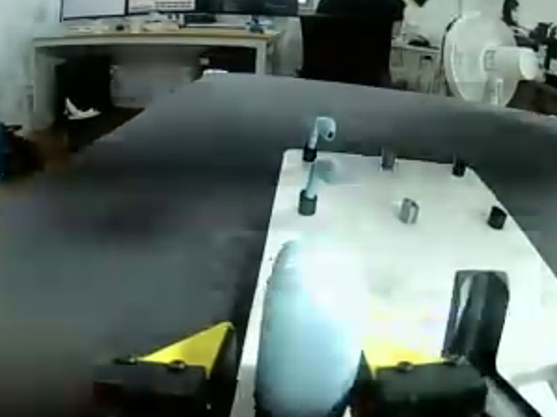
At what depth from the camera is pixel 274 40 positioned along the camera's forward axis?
2.116 m

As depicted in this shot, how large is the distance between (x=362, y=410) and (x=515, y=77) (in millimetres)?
1182

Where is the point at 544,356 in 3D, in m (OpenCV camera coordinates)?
(0.108, 0.063, 0.125)

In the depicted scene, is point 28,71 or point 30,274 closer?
point 30,274

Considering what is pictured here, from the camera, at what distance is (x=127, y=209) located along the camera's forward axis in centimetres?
23.1

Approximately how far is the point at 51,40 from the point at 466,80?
235.1 cm

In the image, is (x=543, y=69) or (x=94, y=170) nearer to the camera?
(x=94, y=170)

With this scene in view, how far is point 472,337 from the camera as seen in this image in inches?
4.37

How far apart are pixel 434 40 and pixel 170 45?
1.928 m

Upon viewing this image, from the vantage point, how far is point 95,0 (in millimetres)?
2269

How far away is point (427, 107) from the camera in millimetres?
538

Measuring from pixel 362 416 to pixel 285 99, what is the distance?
0.463 m

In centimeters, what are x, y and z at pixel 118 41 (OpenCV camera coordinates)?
(-96.6, -97.7, 204.8)

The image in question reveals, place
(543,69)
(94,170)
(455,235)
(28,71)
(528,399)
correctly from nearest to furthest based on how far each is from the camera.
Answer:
(528,399)
(455,235)
(94,170)
(543,69)
(28,71)

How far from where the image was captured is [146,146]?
32.9cm

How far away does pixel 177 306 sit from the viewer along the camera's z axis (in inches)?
6.36

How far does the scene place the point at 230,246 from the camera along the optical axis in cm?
20.4

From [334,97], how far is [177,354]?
0.500m

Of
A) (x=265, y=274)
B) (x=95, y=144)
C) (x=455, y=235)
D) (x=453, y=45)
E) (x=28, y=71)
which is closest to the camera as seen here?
(x=265, y=274)

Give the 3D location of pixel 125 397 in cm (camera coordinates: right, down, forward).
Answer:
(-3.3, 4.1, 7.3)

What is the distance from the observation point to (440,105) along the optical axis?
553mm
